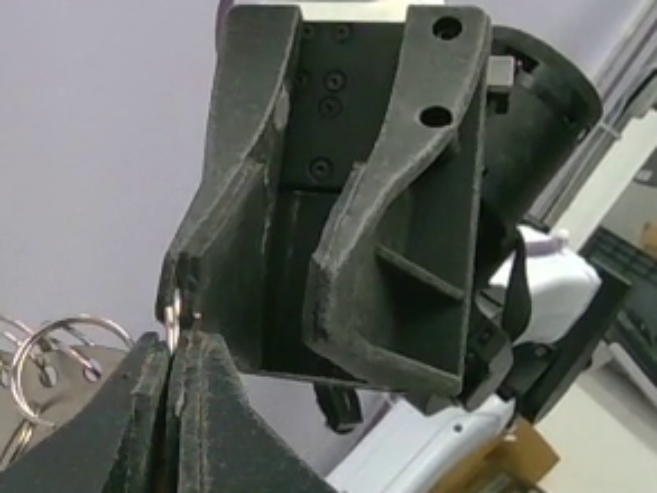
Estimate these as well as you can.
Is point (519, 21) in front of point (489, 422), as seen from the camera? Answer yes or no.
no
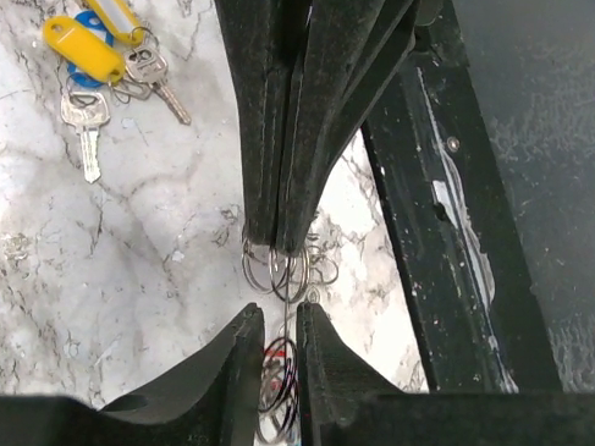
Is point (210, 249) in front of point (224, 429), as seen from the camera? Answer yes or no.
no
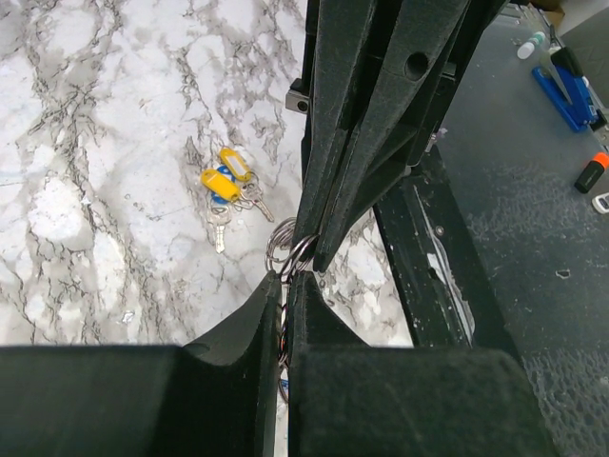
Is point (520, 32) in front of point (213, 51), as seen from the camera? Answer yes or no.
no
